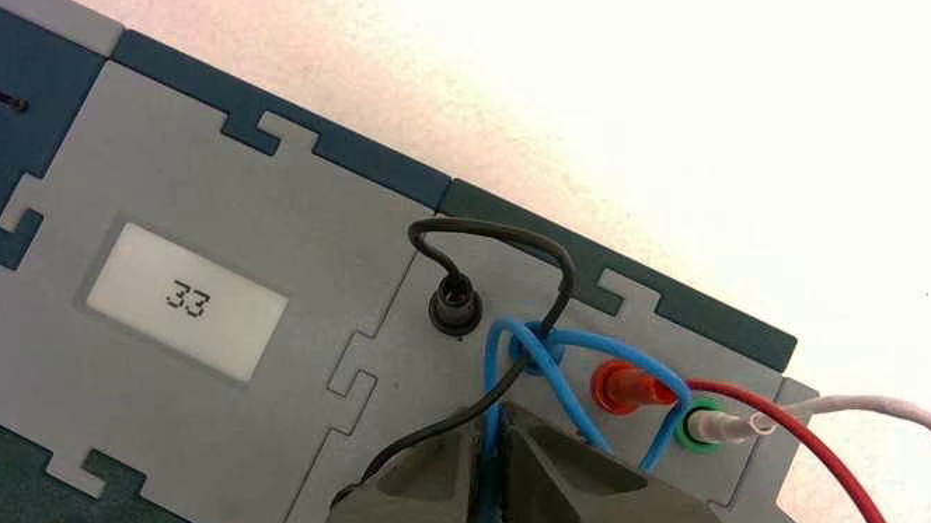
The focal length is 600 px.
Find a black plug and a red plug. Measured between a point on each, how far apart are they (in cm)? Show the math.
Black plug: pixel (454, 304), depth ≈ 14.2 cm
Red plug: pixel (624, 389), depth ≈ 14.7 cm
Difference across the image ≈ 4.7 cm
Depth difference = 14.7 - 14.2 = 0.5 cm
Straight-line distance = sqrt(difference across the image^2 + depth difference^2) = sqrt(4.7^2 + 0.5^2) = 4.7 cm
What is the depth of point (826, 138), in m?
0.253
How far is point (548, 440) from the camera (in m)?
0.113
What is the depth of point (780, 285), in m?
0.247
